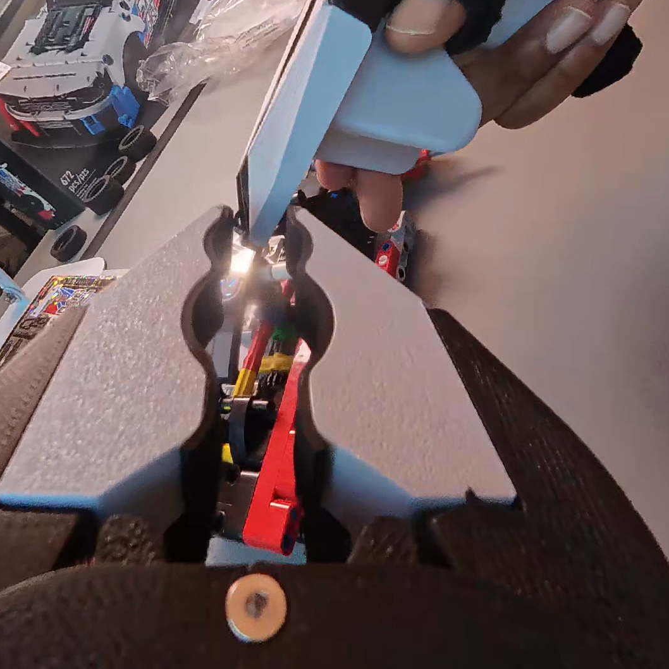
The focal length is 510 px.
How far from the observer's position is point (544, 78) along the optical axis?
0.569 feet

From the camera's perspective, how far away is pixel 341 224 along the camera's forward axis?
0.813 feet

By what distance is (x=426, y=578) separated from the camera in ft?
0.193

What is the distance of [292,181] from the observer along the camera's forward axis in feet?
0.446

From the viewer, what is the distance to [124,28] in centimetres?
53.6

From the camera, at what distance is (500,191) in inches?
10.13

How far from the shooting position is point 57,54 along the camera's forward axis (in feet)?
1.609

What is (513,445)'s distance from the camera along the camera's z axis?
7.8 cm

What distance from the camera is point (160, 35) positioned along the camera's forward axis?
57.2cm
